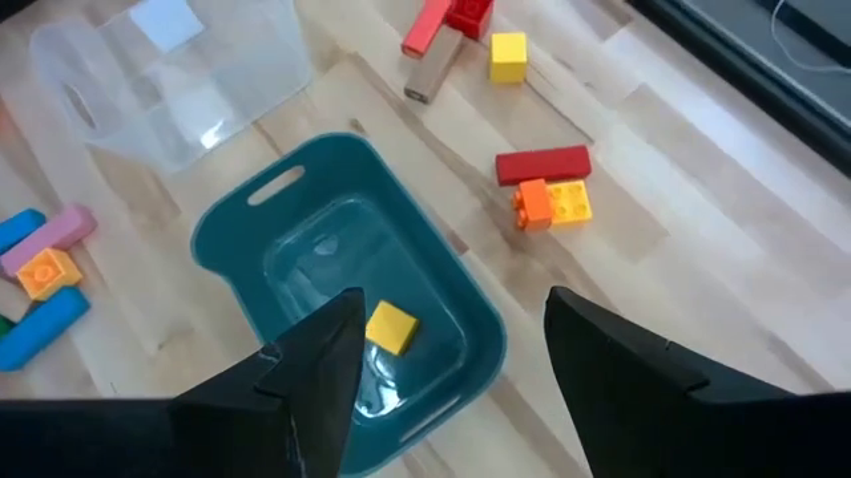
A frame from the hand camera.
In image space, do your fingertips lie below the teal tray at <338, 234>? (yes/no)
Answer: Yes
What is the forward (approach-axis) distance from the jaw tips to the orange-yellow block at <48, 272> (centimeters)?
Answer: ~23.3 cm
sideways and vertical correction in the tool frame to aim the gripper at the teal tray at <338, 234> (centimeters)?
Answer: Left 8.3 cm and down 7.2 cm
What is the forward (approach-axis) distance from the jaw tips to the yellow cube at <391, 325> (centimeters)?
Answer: ~17.4 cm
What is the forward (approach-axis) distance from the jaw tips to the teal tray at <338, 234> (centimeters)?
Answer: ~24.9 cm
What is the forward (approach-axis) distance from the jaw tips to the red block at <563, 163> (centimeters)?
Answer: ~25.9 cm
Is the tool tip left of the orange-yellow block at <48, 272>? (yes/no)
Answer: No
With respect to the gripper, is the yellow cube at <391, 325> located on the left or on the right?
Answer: Left
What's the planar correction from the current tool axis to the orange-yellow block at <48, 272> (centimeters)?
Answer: Left 33.0 cm and down 10.1 cm
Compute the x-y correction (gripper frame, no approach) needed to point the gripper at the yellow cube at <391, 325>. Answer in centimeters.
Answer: Left 3.3 cm and down 11.5 cm
